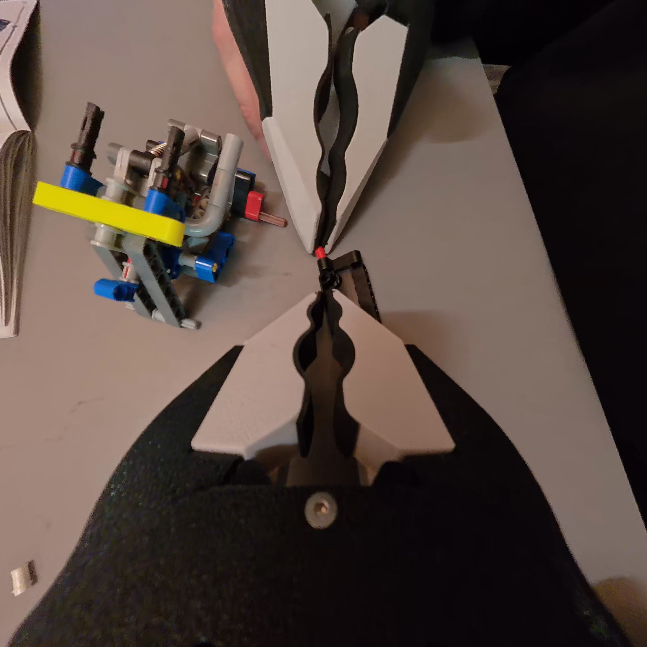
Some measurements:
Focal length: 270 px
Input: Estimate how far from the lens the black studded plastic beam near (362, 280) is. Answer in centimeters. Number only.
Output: 15.6
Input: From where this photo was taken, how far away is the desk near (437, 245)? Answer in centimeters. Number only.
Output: 16.6
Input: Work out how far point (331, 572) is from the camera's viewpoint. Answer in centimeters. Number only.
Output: 4.3
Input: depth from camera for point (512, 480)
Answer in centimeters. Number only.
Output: 5.8
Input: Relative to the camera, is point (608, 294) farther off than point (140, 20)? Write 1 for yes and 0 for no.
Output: 0
